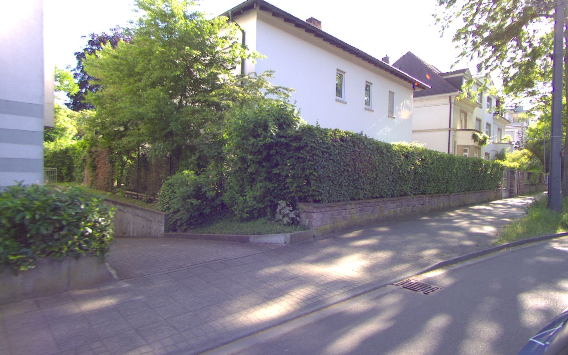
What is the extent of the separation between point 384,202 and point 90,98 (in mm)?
13528

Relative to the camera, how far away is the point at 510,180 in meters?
22.1

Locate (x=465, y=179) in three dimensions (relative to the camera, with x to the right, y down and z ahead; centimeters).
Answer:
(767, 8, 1408)

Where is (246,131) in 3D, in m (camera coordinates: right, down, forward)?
(-0.86, -1.01, 7.51)

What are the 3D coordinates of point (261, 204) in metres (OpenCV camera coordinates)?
(-0.53, 0.62, 7.72)

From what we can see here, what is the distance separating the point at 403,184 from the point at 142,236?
7.95 meters

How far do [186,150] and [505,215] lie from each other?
36.0 ft

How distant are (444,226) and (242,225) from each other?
218 inches

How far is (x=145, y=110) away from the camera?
30.6 feet

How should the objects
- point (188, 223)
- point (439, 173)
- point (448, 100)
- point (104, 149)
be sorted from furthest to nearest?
point (448, 100)
point (104, 149)
point (439, 173)
point (188, 223)

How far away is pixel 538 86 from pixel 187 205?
884 inches

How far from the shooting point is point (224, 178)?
9.30 meters

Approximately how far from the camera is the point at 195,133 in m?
9.92

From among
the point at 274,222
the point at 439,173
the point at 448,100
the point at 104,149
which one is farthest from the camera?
the point at 448,100

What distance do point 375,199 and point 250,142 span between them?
145 inches

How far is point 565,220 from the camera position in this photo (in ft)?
34.2

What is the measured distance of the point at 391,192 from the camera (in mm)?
9470

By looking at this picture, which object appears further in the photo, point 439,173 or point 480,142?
point 480,142

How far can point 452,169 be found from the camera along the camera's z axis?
1270cm

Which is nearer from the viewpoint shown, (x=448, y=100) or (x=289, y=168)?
(x=289, y=168)

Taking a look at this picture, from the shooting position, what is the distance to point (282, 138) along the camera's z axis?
724 cm

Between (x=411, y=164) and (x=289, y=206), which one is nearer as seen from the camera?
(x=289, y=206)

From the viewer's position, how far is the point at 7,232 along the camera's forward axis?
378 cm
